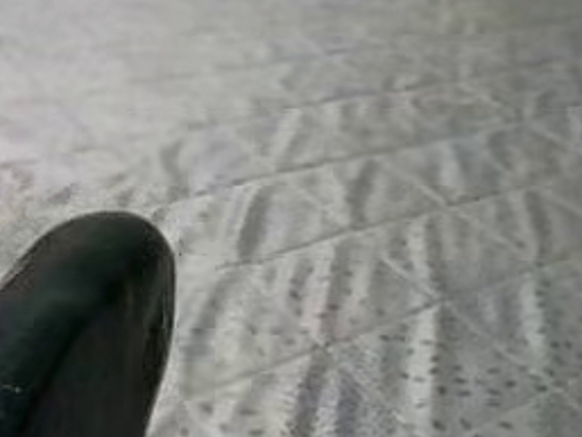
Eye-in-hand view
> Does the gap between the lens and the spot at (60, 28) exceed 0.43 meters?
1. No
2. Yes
2
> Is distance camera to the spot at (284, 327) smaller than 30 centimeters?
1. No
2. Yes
1
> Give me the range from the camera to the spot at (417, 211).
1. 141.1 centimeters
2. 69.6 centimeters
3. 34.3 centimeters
2
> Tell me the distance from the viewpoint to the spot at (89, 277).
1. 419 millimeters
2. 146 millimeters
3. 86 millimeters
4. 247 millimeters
3
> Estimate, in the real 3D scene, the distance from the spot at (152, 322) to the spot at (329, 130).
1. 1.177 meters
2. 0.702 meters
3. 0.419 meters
2
